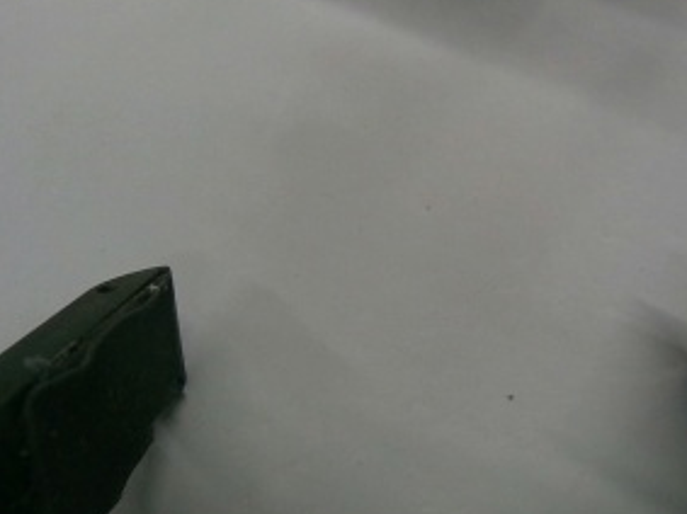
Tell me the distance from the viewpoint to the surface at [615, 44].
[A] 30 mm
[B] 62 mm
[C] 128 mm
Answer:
C
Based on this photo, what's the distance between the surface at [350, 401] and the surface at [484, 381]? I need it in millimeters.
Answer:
24 mm.
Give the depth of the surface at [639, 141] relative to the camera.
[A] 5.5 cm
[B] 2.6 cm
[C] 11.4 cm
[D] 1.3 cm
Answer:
C
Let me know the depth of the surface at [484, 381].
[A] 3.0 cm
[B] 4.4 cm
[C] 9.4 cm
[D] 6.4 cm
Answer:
C
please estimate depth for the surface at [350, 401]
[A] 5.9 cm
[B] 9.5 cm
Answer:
B
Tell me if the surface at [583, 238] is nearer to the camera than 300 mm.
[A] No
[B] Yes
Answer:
B
